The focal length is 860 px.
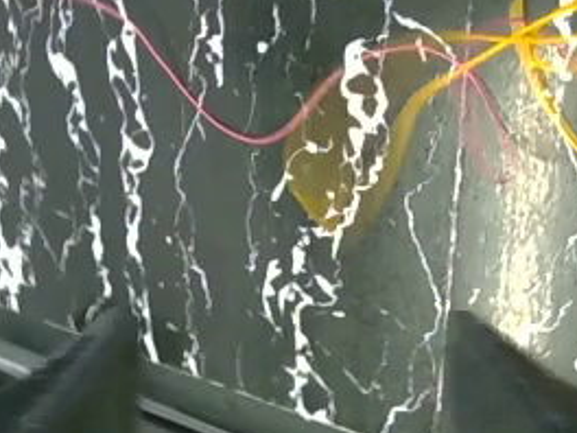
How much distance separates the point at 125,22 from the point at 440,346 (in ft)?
0.834

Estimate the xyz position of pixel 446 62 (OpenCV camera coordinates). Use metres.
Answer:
(0.070, -0.068, 0.378)

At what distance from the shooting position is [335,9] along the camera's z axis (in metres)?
0.407

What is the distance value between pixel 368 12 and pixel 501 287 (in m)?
0.140

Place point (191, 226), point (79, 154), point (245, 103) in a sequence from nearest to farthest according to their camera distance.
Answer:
point (245, 103), point (191, 226), point (79, 154)

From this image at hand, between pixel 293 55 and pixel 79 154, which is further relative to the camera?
pixel 79 154

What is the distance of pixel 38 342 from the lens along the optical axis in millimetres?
606

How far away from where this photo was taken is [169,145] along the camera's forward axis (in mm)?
490

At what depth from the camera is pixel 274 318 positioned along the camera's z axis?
0.468m

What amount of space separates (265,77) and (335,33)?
49 millimetres

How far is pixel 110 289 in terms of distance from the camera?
54.6 cm

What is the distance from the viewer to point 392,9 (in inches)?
15.32

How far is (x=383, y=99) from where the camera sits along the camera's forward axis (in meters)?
0.400

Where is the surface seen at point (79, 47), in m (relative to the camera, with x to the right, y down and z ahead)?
(-0.126, -0.103, 0.519)

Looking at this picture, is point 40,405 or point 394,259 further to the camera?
point 394,259

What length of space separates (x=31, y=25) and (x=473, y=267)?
0.324 meters

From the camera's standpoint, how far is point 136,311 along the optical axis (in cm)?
53.5

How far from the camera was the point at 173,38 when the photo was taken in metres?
0.472

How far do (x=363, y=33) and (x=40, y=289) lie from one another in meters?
0.312

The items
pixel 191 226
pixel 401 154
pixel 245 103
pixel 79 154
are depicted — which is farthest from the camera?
pixel 79 154

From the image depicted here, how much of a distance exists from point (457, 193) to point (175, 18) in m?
0.188

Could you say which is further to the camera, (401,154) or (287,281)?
(287,281)

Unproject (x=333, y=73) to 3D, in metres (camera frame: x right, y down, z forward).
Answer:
(0.022, -0.069, 0.415)
